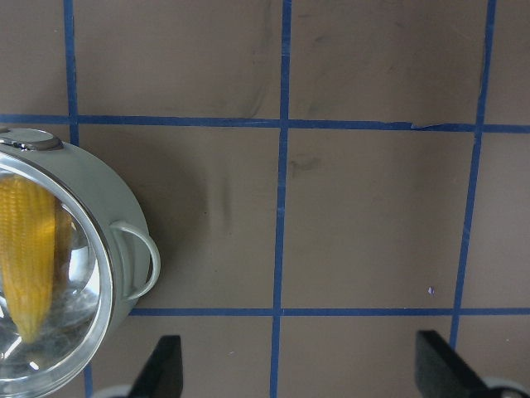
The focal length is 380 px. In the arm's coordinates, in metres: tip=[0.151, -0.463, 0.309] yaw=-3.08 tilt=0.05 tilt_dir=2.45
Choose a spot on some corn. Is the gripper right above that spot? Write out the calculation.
Corn: pixel (26, 203)
Going straight down, the gripper lands at: (268, 215)
Gap right in the image ≈ -0.232 m
Gap up in the image ≈ 0.032 m
Image right, in the arm's axes = (cos(yaw), sin(yaw)) = (cos(-3.08), sin(-3.08)) = (-0.998, -0.062)
Image up, in the arm's axes = (-sin(yaw), cos(yaw)) = (0.062, -0.998)
Move = gap right · image right + gap up · image up = -0.232 · (-0.998, -0.062) + 0.032 · (0.062, -0.998) = (0.234, -0.018) m
New position = tip + move = (0.151, -0.463) + (0.234, -0.018) = (0.385, -0.481) m
Distance to move = √(0.234² + (-0.018)²) = 0.235 m
Lined up (within 0.02 m)? 0.235 ≥ 0.02, so no
